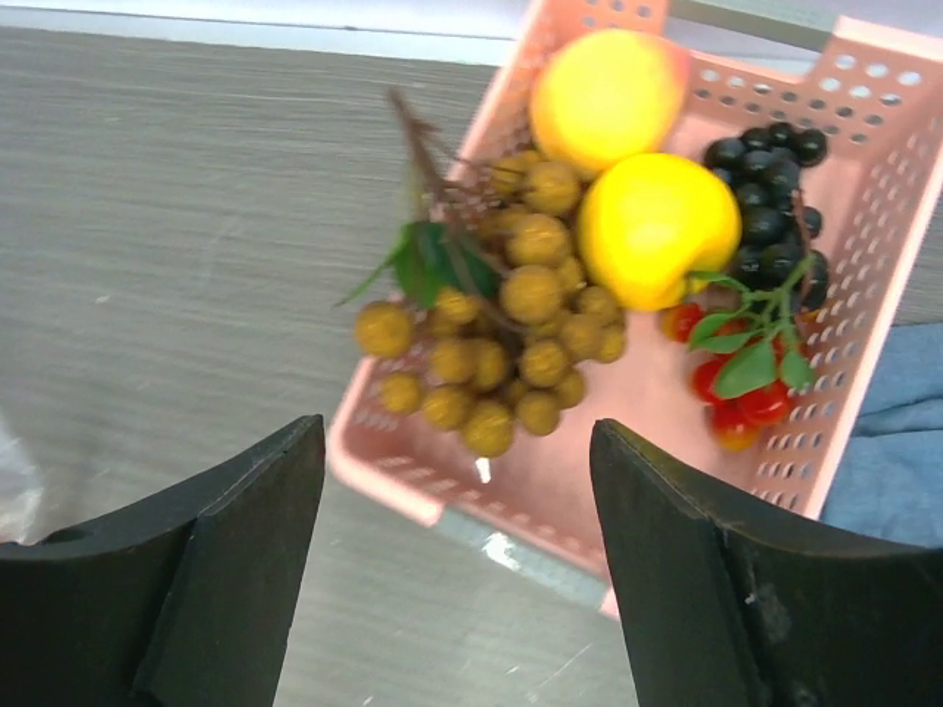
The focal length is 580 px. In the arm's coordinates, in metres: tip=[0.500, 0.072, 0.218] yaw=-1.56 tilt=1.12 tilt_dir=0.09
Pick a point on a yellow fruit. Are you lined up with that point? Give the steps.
Yellow fruit: at (659, 220)
Going straight down, the gripper lands at: (510, 471)
Gap right in the image: about 0.079 m
Gap up in the image: about 0.114 m
Image right, in the arm's axes = (cos(yaw), sin(yaw)) = (cos(-1.56), sin(-1.56)) = (0.011, -1.000)
Image up, in the arm's axes = (-sin(yaw), cos(yaw)) = (1.000, 0.011)
Move = gap right * image right + gap up * image up = 0.079 * (0.011, -1.000) + 0.114 * (1.000, 0.011) = (0.115, -0.078) m
Target = tip + move = (0.500, 0.072) + (0.115, -0.078) = (0.615, -0.006) m
Distance to move = sqrt(0.115^2 + (-0.078)^2) = 0.139 m
Lined up (within 0.02 m)? 0.139 >= 0.02, so no
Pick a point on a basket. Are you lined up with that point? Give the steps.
Basket: at (899, 121)
Going straight down, the gripper lands at: (510, 471)
Gap right in the image: about 0.209 m
Gap up in the image: about 0.175 m
Image right, in the arm's axes = (cos(yaw), sin(yaw)) = (cos(-1.56), sin(-1.56)) = (0.011, -1.000)
Image up, in the arm's axes = (-sin(yaw), cos(yaw)) = (1.000, 0.011)
Move = gap right * image right + gap up * image up = 0.209 * (0.011, -1.000) + 0.175 * (1.000, 0.011) = (0.177, -0.207) m
Target = tip + move = (0.500, 0.072) + (0.177, -0.207) = (0.677, -0.135) m
Distance to move = sqrt(0.177^2 + (-0.207)^2) = 0.272 m
Lined up (within 0.02 m)? 0.272 >= 0.02, so no
